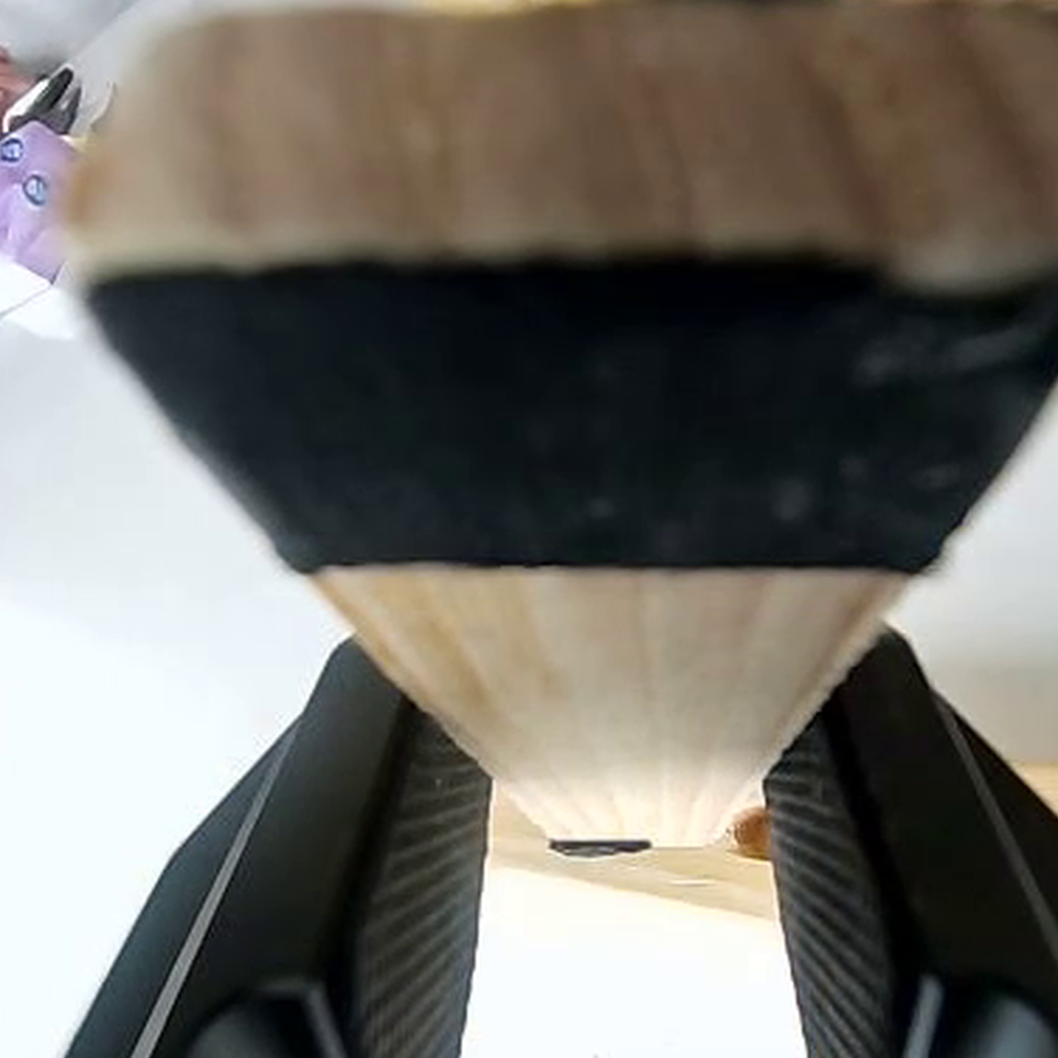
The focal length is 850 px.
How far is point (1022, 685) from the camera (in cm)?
16.6
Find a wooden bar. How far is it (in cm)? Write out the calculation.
Location: (595, 378)
Endpoints: (298, 9), (952, 537)
Size in the image = sqrt((952 - 298)^2 + (537 - 9)^2) = 841 px
Physical size: about 4.4 cm
Distance from the camera = focal length * physical size / size in the image = 850 * 4.4 / 841 = 4.4 cm
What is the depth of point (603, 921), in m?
0.193
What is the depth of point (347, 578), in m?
0.050
